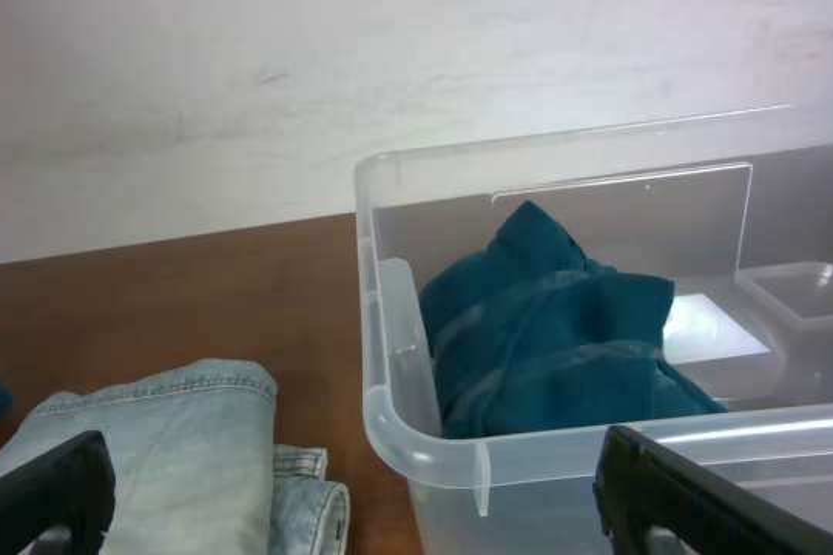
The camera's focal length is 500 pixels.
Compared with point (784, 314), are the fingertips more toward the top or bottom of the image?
bottom

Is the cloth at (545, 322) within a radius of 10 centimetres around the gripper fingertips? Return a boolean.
false

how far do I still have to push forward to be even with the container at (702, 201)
about 29.3 centimetres

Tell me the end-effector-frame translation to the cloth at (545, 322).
10.3 centimetres to the right / 7.1 centimetres down / 16.8 centimetres forward

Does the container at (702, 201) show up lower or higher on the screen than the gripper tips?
higher

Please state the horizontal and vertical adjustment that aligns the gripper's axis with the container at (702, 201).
25.9 centimetres to the right / 4.0 centimetres down

